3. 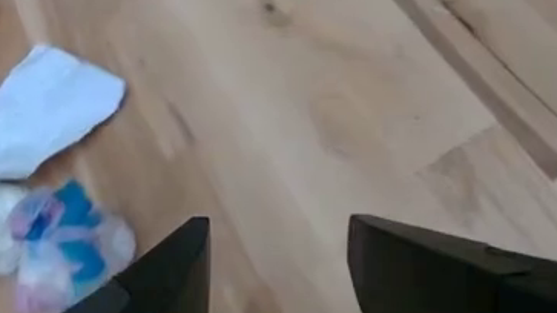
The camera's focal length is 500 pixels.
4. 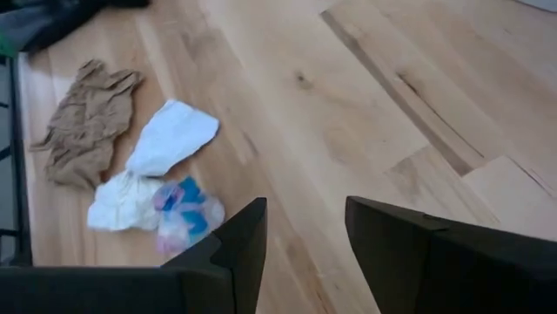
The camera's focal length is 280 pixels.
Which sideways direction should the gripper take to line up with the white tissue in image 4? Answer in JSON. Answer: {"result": "left"}
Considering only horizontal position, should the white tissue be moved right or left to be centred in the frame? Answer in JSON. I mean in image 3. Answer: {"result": "right"}
